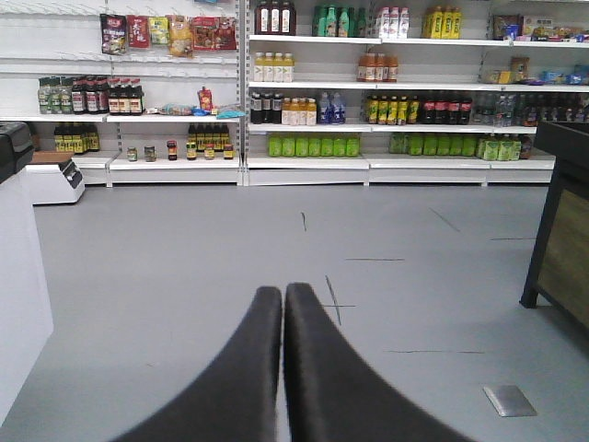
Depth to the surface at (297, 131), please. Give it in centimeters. 335.4
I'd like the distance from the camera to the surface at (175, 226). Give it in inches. 99.5
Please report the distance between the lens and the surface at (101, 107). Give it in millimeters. 3122
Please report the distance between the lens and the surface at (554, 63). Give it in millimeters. 3541
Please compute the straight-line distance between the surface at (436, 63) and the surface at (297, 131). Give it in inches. 46.7
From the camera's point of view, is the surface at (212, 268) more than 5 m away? no
